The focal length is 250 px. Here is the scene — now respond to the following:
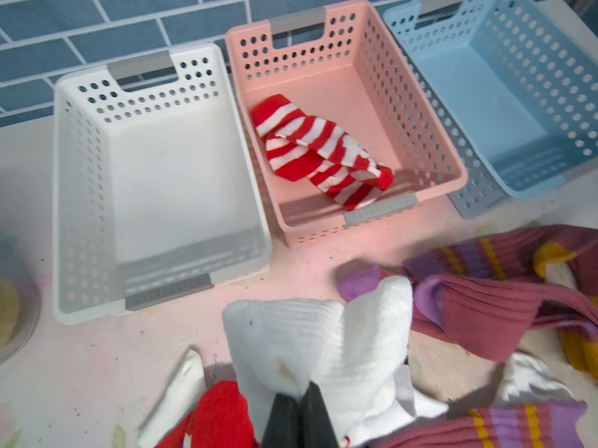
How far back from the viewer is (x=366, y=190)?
34.0cm

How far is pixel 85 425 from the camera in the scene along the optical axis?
25.4 cm

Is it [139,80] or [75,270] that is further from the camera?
[139,80]

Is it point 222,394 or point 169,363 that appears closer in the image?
point 222,394

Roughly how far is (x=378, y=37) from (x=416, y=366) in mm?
406

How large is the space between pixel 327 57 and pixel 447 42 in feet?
0.681

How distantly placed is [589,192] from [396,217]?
0.930 ft

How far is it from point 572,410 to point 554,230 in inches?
7.24

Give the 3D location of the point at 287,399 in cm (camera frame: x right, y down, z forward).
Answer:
(-0.4, 5.2, 7.6)

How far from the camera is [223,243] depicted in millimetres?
328

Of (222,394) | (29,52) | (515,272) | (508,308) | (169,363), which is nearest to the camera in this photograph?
(508,308)

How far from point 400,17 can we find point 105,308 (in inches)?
19.92

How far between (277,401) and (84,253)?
12.17 inches

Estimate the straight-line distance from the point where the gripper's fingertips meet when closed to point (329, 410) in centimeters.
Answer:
1.8

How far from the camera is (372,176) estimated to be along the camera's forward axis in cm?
30.0

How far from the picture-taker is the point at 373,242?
0.335 meters

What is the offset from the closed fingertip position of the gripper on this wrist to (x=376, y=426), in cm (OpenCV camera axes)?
(7.8, 12.9, 14.4)

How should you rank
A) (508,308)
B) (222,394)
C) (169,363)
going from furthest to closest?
(169,363), (222,394), (508,308)

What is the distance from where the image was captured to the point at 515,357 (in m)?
0.286

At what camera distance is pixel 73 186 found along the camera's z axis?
289 mm

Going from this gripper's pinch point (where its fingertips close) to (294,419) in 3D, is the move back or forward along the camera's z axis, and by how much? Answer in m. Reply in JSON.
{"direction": "back", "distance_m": 0.023}

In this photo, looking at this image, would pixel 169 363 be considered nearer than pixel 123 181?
Yes

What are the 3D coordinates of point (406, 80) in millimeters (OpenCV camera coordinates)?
(134, -167, 330)

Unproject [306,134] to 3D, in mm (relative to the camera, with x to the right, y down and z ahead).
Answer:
(9, -106, 332)

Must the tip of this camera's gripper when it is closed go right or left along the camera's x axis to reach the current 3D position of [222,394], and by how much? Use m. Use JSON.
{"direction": "left", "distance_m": 0.074}

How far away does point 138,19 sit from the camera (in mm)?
360

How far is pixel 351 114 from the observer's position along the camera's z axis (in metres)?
0.405
